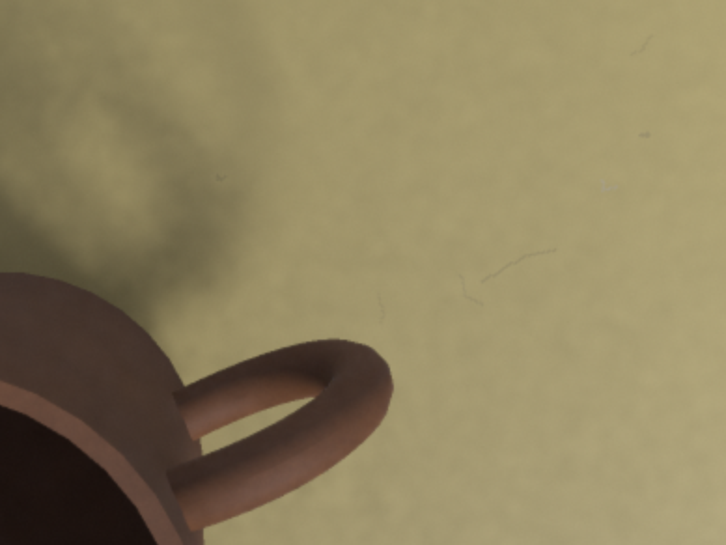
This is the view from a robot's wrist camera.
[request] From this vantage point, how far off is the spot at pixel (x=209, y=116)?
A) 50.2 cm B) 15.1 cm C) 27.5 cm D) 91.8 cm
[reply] C)
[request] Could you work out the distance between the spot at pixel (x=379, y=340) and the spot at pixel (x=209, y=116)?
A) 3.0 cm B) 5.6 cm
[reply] B)
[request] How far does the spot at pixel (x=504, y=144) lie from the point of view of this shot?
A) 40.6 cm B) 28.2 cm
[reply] B)
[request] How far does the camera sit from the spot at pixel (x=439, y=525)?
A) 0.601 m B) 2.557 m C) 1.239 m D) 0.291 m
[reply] D)
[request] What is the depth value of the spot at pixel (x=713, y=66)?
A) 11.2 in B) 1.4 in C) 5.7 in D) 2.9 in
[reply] A)
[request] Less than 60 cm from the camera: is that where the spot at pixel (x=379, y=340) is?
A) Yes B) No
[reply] A)
